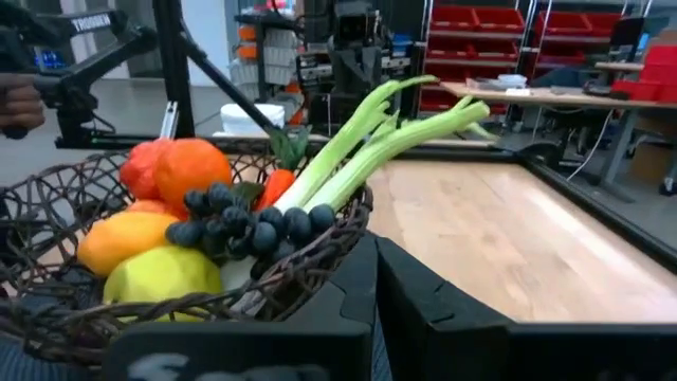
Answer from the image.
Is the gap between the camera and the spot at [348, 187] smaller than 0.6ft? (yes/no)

no

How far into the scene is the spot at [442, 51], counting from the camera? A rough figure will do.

approximately 12ft

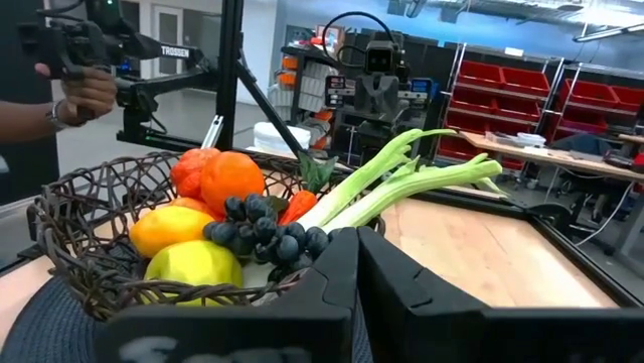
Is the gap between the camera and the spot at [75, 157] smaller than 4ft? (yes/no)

no

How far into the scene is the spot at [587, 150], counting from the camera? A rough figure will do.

approximately 9ft

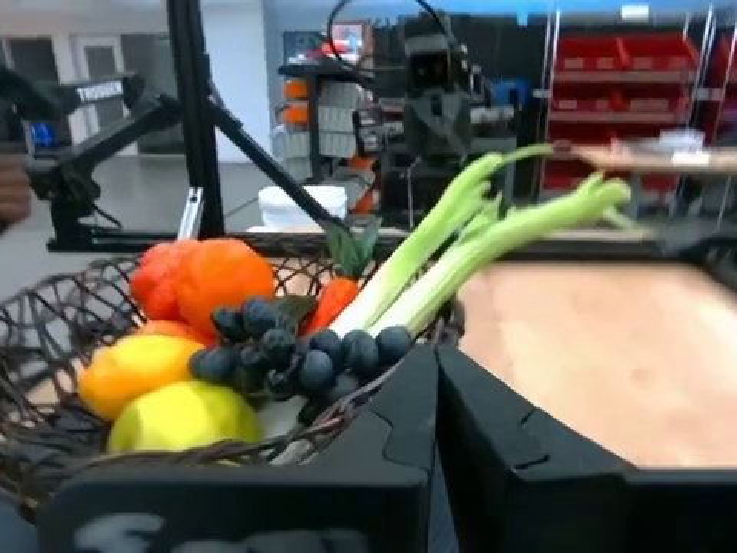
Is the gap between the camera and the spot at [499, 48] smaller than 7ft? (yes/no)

no

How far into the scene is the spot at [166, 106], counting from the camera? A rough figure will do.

approximately 2ft

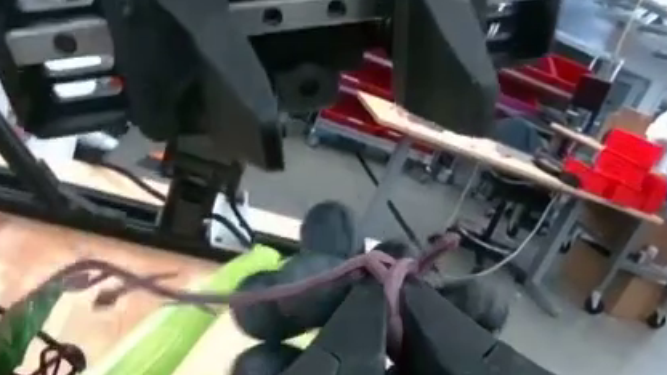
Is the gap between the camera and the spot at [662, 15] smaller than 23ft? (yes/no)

yes

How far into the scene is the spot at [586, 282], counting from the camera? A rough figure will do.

approximately 11ft

